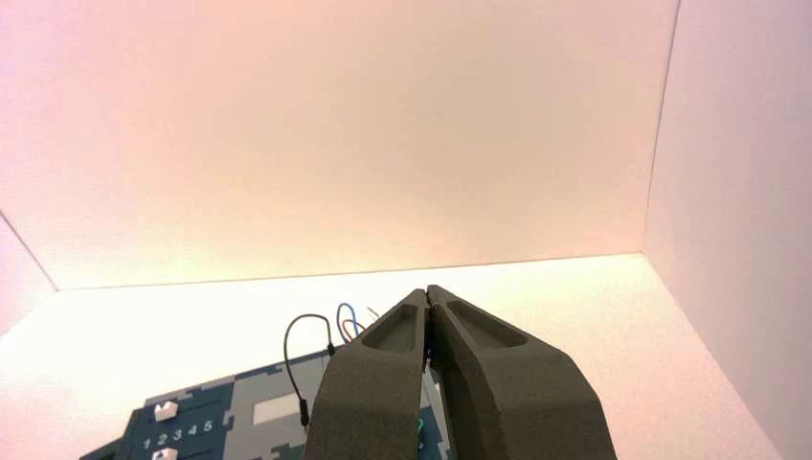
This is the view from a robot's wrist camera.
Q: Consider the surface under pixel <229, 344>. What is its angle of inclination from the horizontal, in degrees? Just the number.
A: 0
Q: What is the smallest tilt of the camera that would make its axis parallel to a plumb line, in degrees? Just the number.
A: 58
